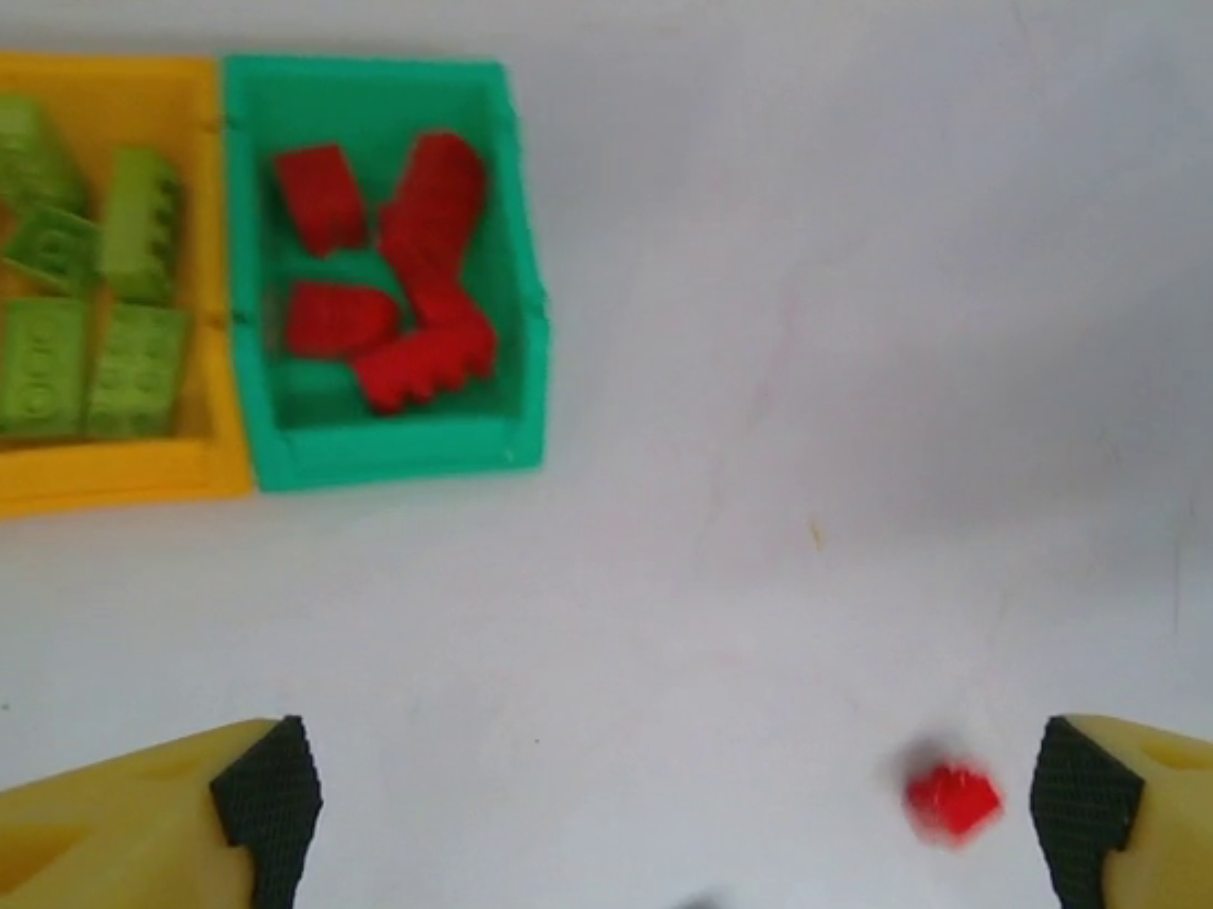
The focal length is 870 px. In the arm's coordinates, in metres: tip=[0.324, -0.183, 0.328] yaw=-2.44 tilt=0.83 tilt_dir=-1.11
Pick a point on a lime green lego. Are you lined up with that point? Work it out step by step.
Lime green lego: at (40, 384)
Going straight down, the gripper lands at: (494, 755)
Gap right in the picture ≈ -0.201 m
Gap up in the picture ≈ 0.149 m
Picture right, in the arm's axes = (cos(yaw), sin(yaw)) = (cos(-2.44), sin(-2.44)) = (-0.764, -0.645)
Picture up, in the arm's axes = (-sin(yaw), cos(yaw)) = (0.645, -0.764)
Move = gap right × picture right + gap up × picture up = -0.201 × (-0.764, -0.645) + 0.149 × (0.645, -0.764) = (0.250, 0.016) m
Goal = tip + move = (0.324, -0.183) + (0.250, 0.016) = (0.574, -0.167) m
Distance to move = √(0.250² + 0.016²) = 0.251 m
Lined up (within 0.02 m)? 0.251 ≥ 0.02, so no
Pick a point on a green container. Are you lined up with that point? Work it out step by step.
Green container: at (313, 434)
Going straight down, the gripper lands at: (494, 755)
Gap right in the picture ≈ -0.083 m
Gap up in the picture ≈ 0.124 m
Picture right, in the arm's axes = (cos(yaw), sin(yaw)) = (cos(-2.44), sin(-2.44)) = (-0.764, -0.645)
Picture up, in the arm's axes = (-sin(yaw), cos(yaw)) = (0.645, -0.764)
Move = gap right × picture right + gap up × picture up = -0.083 × (-0.764, -0.645) + 0.124 × (0.645, -0.764) = (0.143, -0.041) m
Goal = tip + move = (0.324, -0.183) + (0.143, -0.041) = (0.467, -0.224) m
Distance to move = √(0.143² + (-0.041)²) = 0.149 m
Lined up (within 0.02 m)? 0.149 ≥ 0.02, so no
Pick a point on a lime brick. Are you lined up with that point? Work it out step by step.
Lime brick: at (141, 218)
Going straight down, the gripper lands at: (494, 755)
Gap right in the picture ≈ -0.168 m
Gap up in the picture ≈ 0.222 m
Picture right, in the arm's axes = (cos(yaw), sin(yaw)) = (cos(-2.44), sin(-2.44)) = (-0.764, -0.645)
Picture up, in the arm's axes = (-sin(yaw), cos(yaw)) = (0.645, -0.764)
Move = gap right × picture right + gap up × picture up = -0.168 × (-0.764, -0.645) + 0.222 × (0.645, -0.764) = (0.272, -0.061) m
Goal = tip + move = (0.324, -0.183) + (0.272, -0.061) = (0.596, -0.244) m
Distance to move = √(0.272² + (-0.061)²) = 0.279 m
Lined up (within 0.02 m)? 0.279 ≥ 0.02, so no
